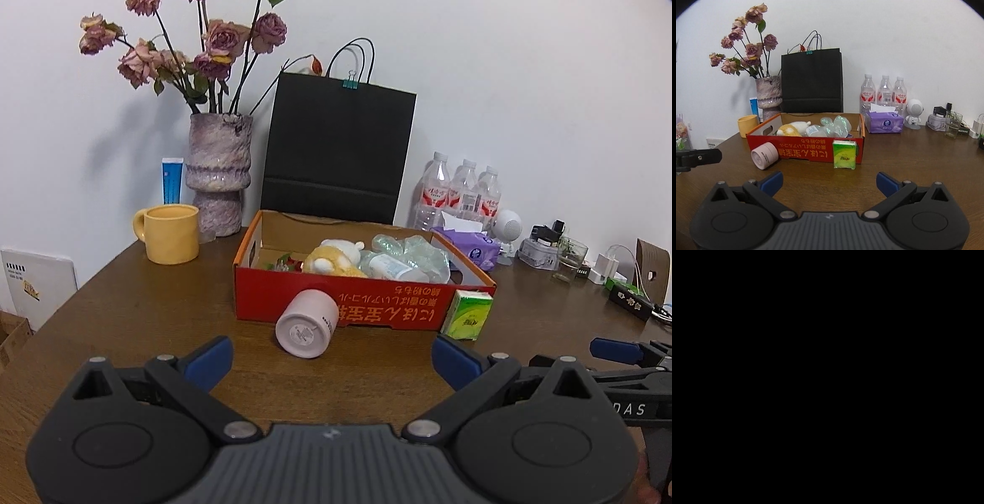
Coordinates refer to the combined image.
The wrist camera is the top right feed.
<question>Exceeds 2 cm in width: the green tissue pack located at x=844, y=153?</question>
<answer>Yes</answer>
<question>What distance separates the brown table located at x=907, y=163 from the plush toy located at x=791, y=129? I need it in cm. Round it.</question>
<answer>They're about 33 cm apart.</answer>
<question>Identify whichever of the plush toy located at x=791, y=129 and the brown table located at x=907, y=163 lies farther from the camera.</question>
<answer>Farther: the plush toy</answer>
